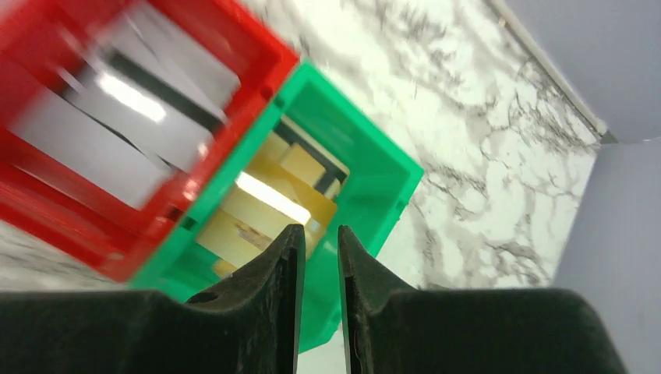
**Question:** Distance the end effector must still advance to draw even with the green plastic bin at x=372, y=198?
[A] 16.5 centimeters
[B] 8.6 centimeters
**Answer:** [B]

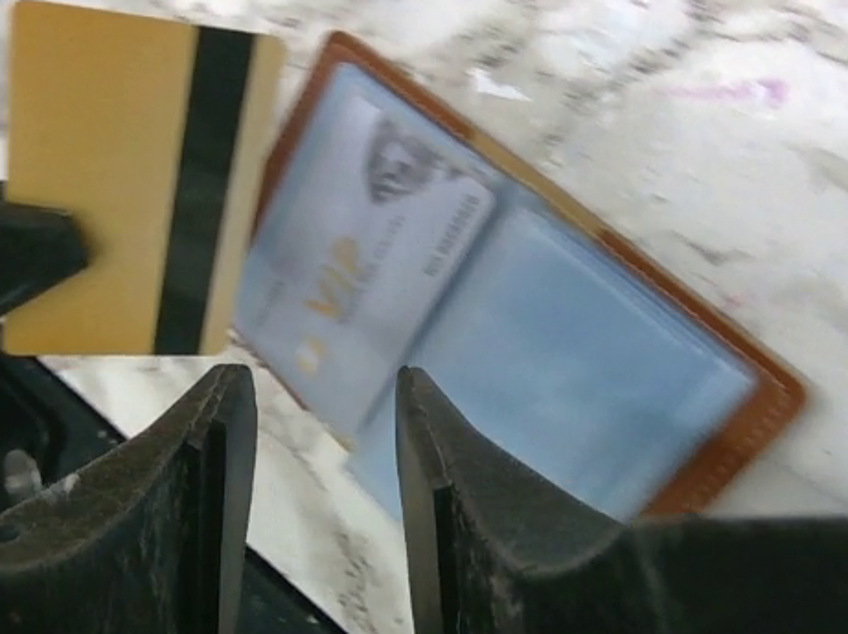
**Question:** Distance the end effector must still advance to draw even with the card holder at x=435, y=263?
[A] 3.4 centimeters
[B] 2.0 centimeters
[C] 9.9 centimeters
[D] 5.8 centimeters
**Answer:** [D]

